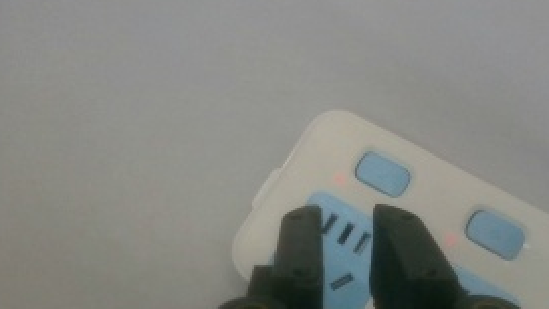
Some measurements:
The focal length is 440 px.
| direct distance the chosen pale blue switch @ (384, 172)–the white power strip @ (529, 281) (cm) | 6 |
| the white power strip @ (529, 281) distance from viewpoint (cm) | 14 |
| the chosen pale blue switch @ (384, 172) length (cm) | 2 |
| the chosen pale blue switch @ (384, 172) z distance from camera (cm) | 15 |
